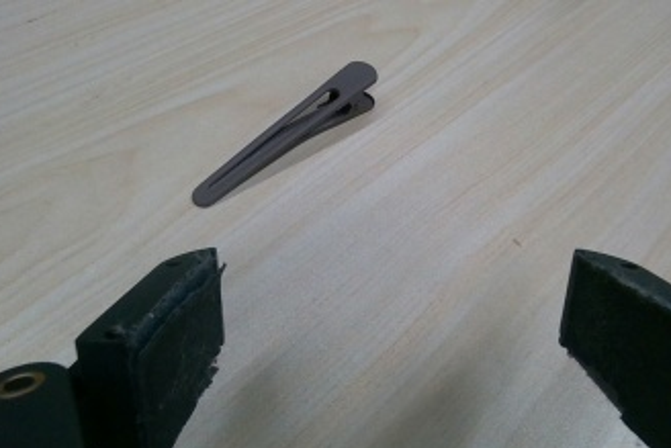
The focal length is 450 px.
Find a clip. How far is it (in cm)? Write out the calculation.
Location: (348, 103)
Endpoints: (209, 205), (376, 73)
Apparent size = sqrt((376 - 209)**2 + (205 - 73)**2) = 213 px
Real size ~ 7.6 cm
Distance from the camera = focal length * real size / apparent size = 450 * 7.6 / 213 = 16.1 cm
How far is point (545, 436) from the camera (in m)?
0.115
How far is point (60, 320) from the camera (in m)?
0.123
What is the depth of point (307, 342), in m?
0.124
